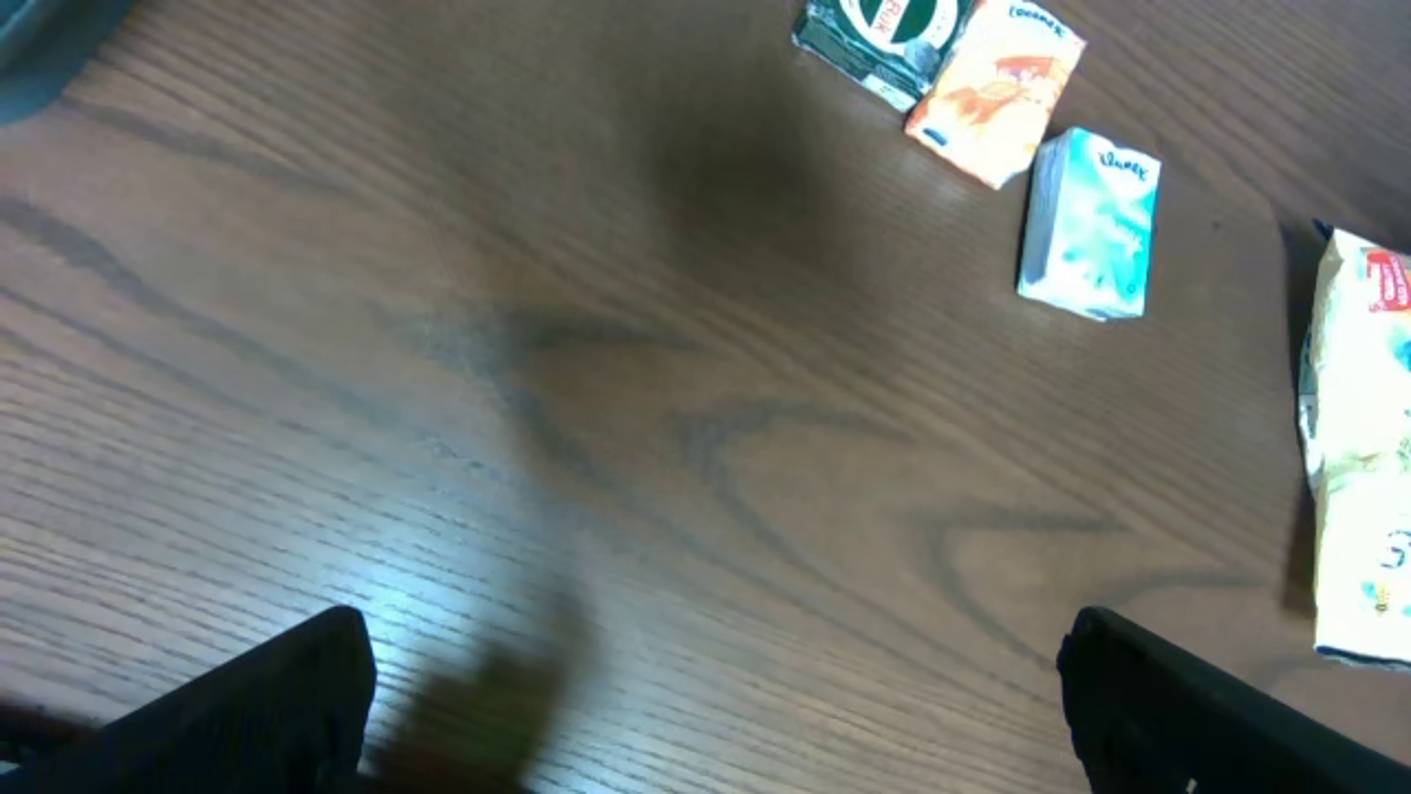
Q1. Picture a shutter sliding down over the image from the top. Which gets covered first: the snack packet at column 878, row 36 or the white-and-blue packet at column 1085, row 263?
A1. the snack packet

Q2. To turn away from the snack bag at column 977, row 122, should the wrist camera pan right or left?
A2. left

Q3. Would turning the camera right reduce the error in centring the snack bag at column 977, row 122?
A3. yes

